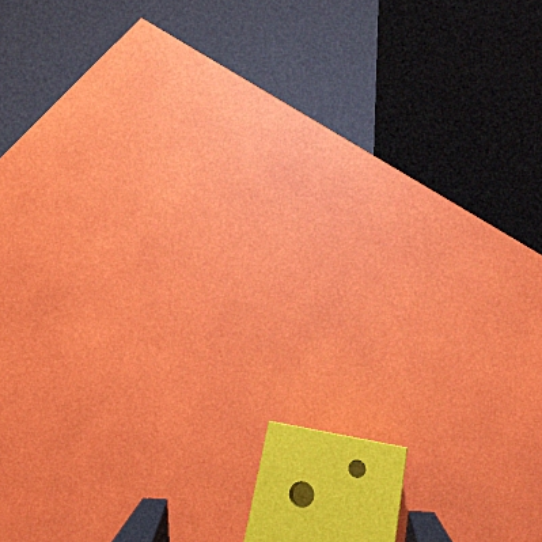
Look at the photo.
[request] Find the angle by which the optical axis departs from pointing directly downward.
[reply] 25°.
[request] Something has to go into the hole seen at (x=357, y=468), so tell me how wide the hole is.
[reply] 0.8 cm.
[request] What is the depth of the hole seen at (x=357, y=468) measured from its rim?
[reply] 1.0 cm.
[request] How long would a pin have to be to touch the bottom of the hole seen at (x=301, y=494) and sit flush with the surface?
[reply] 1.6 cm.
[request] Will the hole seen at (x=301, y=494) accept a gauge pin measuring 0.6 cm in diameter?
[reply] Yes.
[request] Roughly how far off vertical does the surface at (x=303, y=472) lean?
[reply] 90°.
